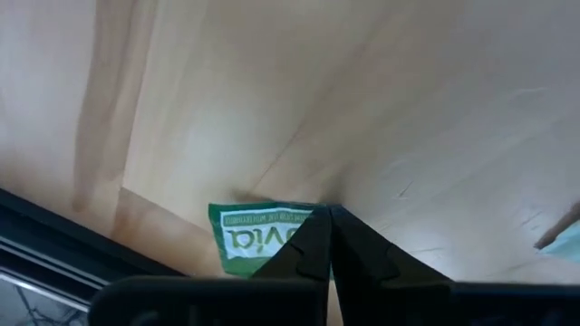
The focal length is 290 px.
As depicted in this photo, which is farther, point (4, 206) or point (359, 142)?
point (4, 206)

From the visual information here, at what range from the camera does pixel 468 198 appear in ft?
0.27

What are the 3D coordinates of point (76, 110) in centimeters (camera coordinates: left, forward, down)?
(6.8, 9.1, -1.7)

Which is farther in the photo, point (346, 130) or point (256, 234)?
point (256, 234)

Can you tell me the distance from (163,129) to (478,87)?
8.3 centimetres

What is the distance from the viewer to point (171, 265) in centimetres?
14.9

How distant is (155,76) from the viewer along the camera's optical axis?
77 mm

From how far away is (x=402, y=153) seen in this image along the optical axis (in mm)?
76

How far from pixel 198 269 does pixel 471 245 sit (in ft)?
0.39

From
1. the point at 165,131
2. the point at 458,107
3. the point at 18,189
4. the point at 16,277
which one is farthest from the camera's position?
the point at 16,277

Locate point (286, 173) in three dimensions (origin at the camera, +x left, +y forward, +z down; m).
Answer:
(0.002, 0.089, 0.002)

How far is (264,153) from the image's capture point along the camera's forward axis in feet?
0.28

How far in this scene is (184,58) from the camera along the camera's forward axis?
0.07m

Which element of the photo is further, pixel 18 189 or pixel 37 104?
pixel 18 189

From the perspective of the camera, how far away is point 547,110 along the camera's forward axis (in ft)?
0.20

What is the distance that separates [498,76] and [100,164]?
12.3 centimetres

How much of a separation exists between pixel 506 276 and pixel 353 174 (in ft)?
0.22

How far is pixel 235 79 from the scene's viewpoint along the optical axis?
0.07m

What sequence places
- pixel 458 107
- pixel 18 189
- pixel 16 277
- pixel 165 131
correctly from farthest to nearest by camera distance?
pixel 16 277
pixel 18 189
pixel 165 131
pixel 458 107

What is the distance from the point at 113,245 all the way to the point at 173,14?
4.93 inches

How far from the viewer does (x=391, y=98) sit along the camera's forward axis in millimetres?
68

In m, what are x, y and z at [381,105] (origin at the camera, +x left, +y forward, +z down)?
(-0.021, 0.069, -0.014)
